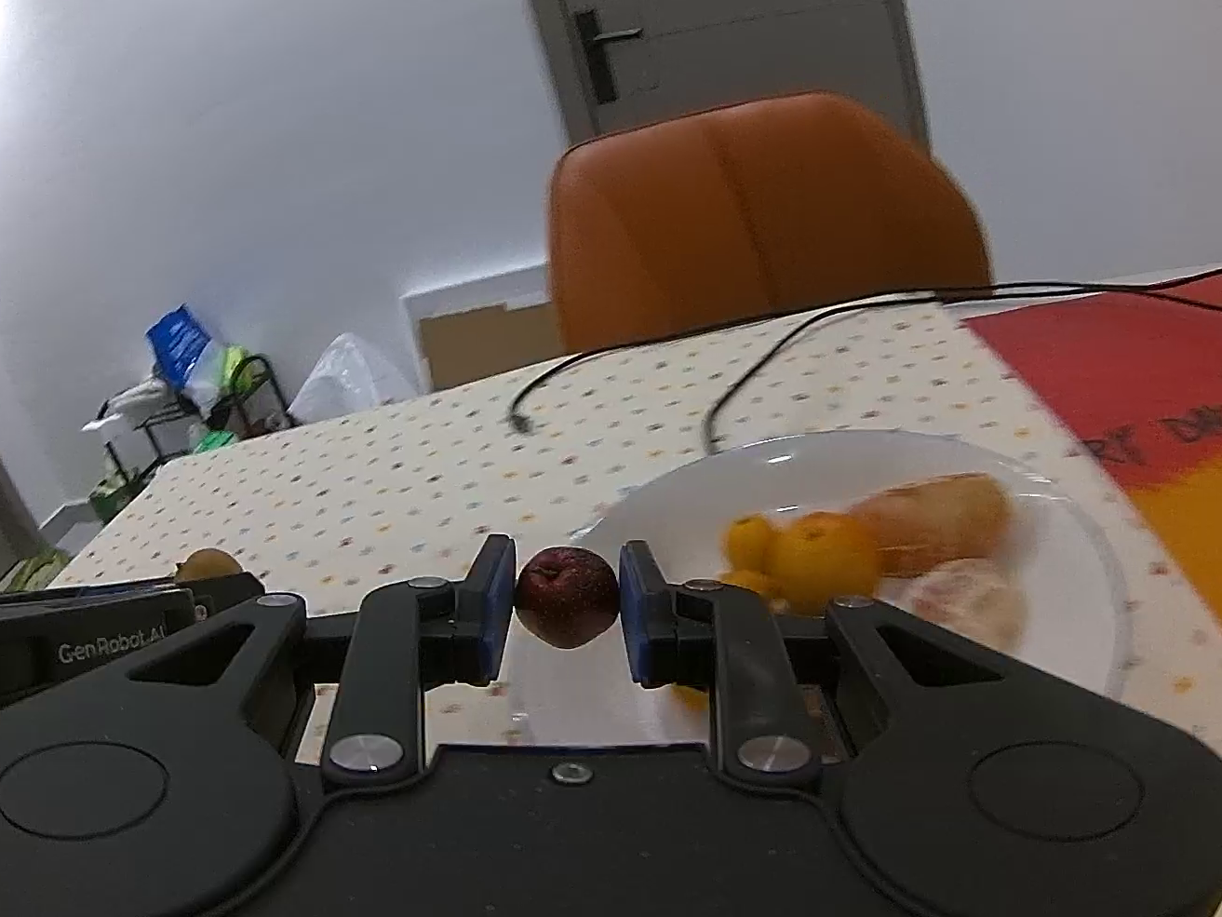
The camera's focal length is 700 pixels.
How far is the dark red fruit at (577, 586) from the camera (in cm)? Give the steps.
Physical size ~ 1.8 cm
Edge pixels: (525, 625), (608, 565)
Apparent size = sqrt((608 - 525)**2 + (625 - 565)**2) = 102 px
Distance from the camera = focal length * physical size / apparent size = 700 * 1.8 / 102 = 12.4 cm
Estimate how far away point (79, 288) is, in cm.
188.6
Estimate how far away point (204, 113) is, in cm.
163.7
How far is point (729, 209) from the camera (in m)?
0.675
